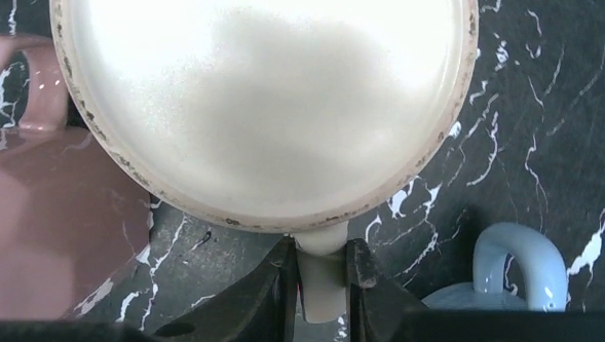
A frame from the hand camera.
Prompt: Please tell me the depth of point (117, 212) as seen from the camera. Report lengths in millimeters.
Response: 198

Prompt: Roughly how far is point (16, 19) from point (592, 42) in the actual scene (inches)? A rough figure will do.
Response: 11

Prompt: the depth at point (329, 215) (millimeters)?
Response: 117

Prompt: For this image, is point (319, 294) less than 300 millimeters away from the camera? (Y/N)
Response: Y

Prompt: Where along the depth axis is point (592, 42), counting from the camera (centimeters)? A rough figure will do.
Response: 22

